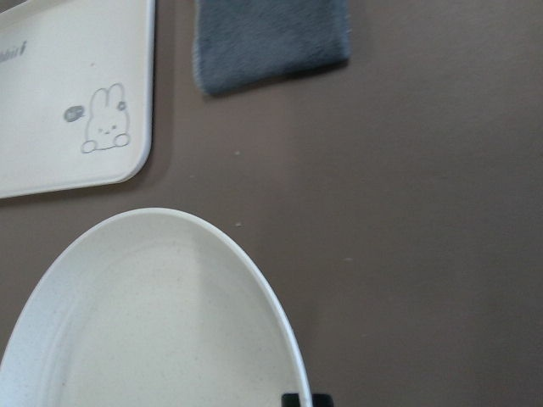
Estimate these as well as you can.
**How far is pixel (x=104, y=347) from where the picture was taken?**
approx. 230 mm

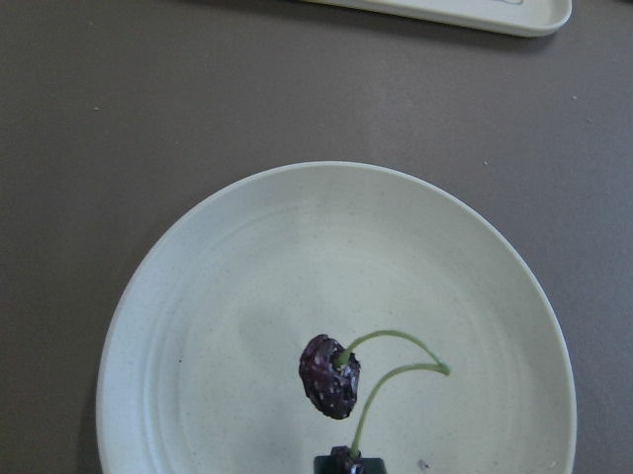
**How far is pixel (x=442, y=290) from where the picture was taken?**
approx. 234 mm

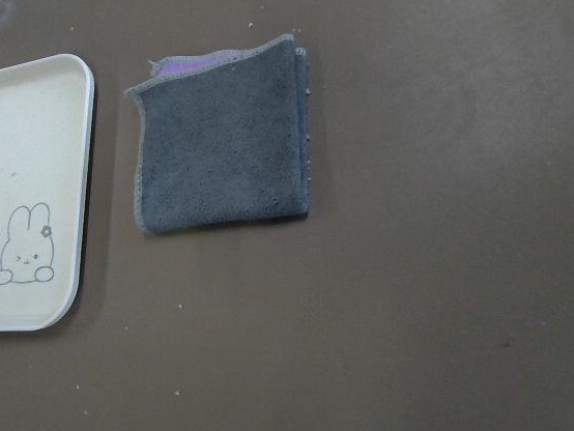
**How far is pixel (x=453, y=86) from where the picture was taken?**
approx. 297 mm

